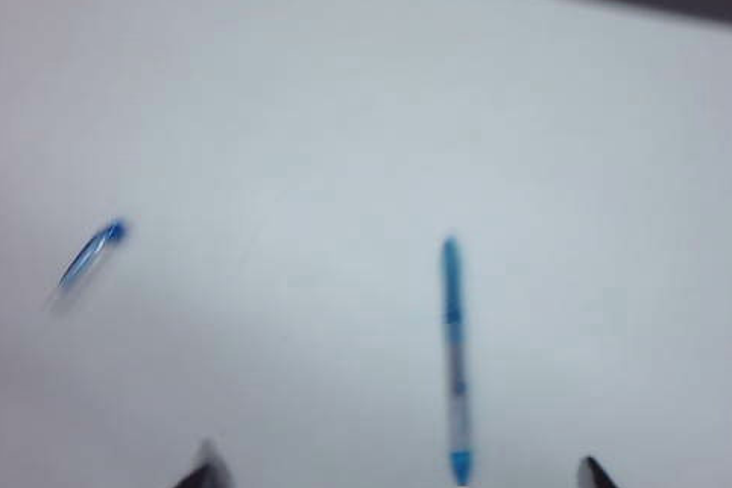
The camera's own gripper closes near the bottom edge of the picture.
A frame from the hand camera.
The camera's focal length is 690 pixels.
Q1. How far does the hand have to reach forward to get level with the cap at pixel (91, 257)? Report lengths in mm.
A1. 285 mm

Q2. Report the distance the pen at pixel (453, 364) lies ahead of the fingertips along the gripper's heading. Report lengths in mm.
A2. 220 mm

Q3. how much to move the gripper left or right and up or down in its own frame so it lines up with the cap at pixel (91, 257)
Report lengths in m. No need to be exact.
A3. 0.23 m left and 0.18 m down

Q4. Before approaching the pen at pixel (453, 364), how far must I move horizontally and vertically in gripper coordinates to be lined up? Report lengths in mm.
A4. 3 mm left and 199 mm down

